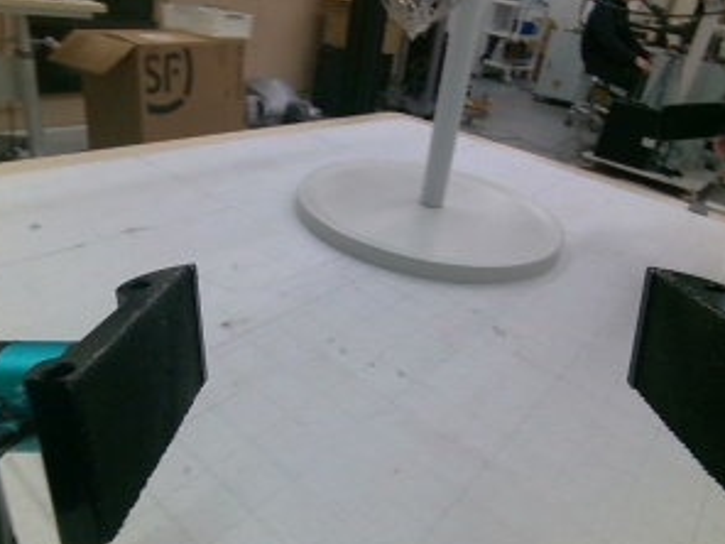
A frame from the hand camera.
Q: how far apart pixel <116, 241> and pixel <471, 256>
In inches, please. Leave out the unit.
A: 8.8
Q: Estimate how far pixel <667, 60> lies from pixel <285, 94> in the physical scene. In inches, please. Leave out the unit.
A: 91.2
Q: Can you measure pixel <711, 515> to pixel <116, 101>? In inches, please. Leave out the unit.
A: 74.9
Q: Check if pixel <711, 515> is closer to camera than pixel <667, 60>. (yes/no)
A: Yes.
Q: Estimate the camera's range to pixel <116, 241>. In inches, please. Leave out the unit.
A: 12.8
